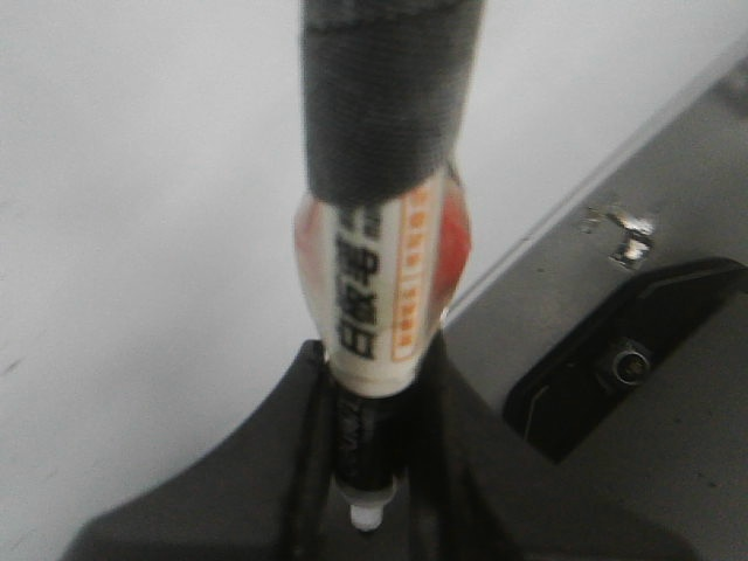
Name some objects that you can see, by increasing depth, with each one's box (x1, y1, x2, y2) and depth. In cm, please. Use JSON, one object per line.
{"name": "black plastic part", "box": [303, 0, 483, 207], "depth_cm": 6.5}
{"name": "black plastic part", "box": [64, 337, 698, 561], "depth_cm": 6.9}
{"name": "black plastic part", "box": [504, 258, 746, 462], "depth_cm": 94.1}
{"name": "small silver metal piece", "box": [580, 205, 656, 270], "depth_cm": 109.2}

